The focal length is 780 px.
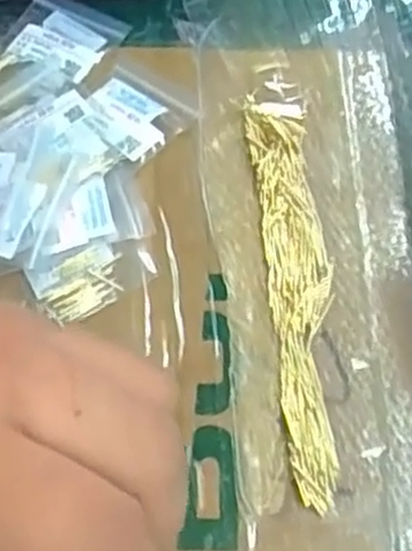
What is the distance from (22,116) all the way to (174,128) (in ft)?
0.199

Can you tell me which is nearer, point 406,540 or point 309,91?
point 406,540

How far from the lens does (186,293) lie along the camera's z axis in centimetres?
28.2

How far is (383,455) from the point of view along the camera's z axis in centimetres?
26.4

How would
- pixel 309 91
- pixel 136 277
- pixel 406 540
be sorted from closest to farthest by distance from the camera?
pixel 406 540 → pixel 136 277 → pixel 309 91

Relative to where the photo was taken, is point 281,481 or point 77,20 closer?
point 281,481

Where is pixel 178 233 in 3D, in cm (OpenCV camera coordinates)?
(-1.0, -1.6, 29.0)

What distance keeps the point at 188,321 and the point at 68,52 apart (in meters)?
0.126

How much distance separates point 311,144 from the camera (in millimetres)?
302

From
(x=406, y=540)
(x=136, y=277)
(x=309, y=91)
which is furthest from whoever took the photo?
(x=309, y=91)

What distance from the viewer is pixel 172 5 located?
340 mm

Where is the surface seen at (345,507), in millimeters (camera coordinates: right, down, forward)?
(43, 71, 257)

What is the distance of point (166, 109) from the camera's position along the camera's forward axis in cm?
30.7

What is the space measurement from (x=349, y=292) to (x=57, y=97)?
0.137m

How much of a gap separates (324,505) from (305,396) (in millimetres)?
34

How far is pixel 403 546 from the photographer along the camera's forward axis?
0.254 metres

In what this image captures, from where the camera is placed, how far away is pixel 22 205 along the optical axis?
10.98 inches

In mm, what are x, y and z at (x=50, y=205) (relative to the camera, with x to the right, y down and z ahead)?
(-56, -26, 280)

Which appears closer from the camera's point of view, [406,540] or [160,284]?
[406,540]

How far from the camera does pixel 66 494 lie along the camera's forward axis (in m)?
0.168

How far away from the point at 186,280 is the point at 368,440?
8.2cm

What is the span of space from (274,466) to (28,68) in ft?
0.594

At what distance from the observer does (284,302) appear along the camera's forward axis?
0.919ft
